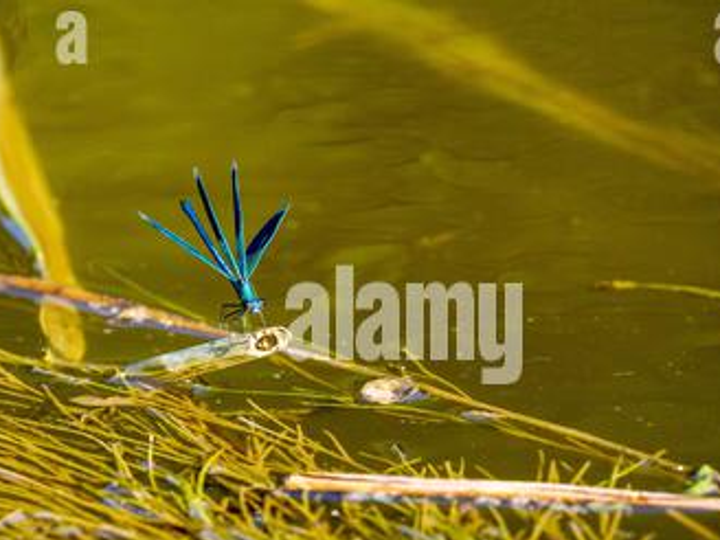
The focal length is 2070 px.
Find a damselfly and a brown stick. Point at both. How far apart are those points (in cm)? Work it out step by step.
Damselfly: pixel (222, 251), depth: about 60.2 cm
Brown stick: pixel (508, 492), depth: about 48.1 cm
Difference across the image: about 9.9 cm
Depth difference = 60.2 - 48.1 = 12.1 cm
Distance = sqrt(difference across the image^2 + depth difference^2) = sqrt(9.9^2 + 12.1^2) = 15.6 cm
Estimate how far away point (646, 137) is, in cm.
66.3
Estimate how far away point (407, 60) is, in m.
0.714
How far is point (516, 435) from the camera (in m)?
0.512
